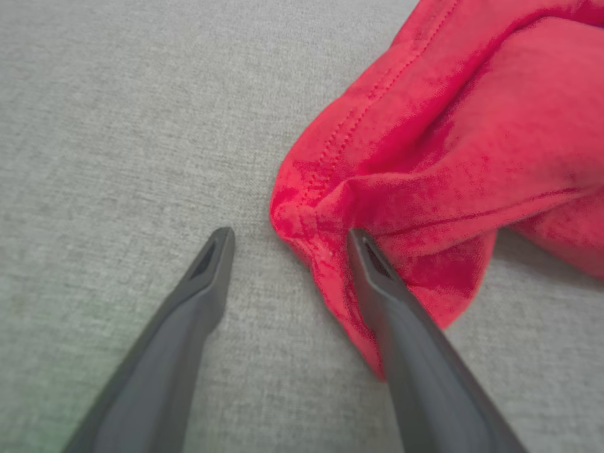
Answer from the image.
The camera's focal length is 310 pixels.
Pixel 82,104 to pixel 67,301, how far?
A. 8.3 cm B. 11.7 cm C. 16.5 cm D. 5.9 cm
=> A. 8.3 cm
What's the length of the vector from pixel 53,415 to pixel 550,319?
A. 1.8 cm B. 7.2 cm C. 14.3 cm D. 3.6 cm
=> C. 14.3 cm
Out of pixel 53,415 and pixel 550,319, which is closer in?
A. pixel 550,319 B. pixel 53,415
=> B. pixel 53,415
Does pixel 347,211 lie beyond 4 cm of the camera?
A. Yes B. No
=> A. Yes
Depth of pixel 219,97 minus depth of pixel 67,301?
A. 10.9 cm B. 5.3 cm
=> B. 5.3 cm
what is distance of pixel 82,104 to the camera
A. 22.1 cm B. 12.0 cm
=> B. 12.0 cm
